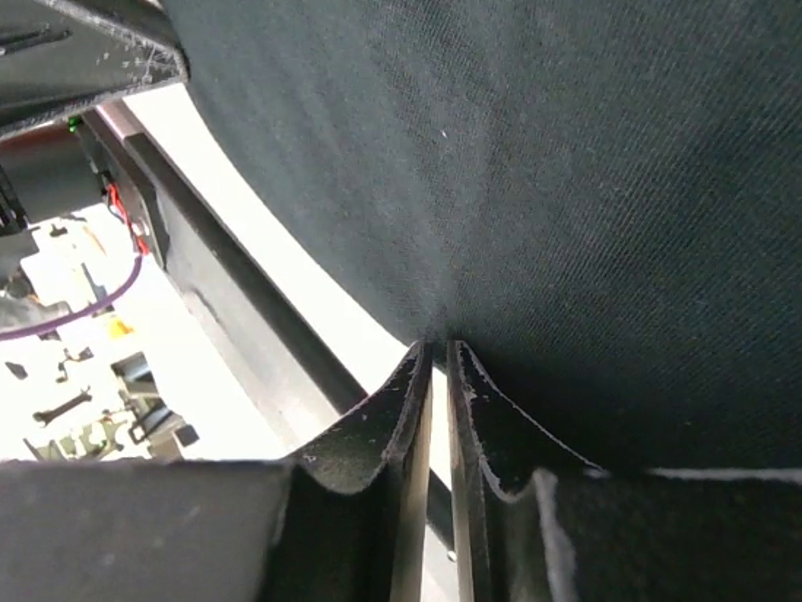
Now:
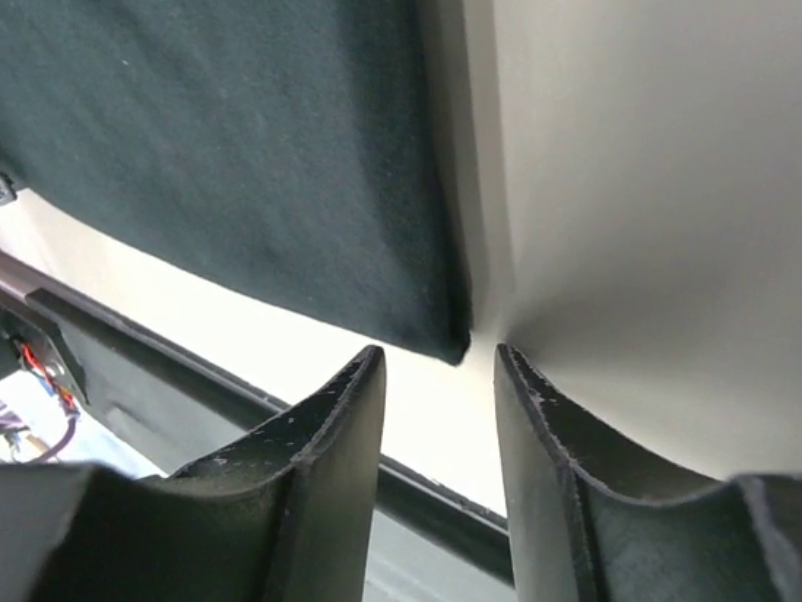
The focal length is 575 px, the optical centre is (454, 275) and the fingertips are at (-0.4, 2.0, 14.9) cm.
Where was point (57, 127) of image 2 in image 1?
[260, 81]
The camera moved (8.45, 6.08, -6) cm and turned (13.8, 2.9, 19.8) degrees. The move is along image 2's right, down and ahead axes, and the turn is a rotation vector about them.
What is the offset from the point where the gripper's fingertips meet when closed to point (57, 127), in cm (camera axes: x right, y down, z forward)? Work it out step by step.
Same point in image 1: (260, 81)
Lens distortion: small
Without the rotation = (260, 81) rotated by (-13.8, -2.9, -19.8) degrees = (205, 301)
Parallax in y = 301 - 127 = 174 px
Pixels from centre = 301 - 275 = 26 px
Depth = (focal length * move down - pixels from centre * move ahead) / parallax = (575 * 6.08 - 26 * (-6)) / 174 = (3496 - (-156)) / 174 = 3652 / 174 = 21.0 cm
Right of the camera: about -14.7 cm
Down from the camera: about -5.5 cm
Offset = (right, down, depth) - fingertips = (-14.7, -5.5, 21.0) - (-0.4, 2.0, 14.9) = (-14.3, -7.5, 6.1) cm
Between the fingers? no
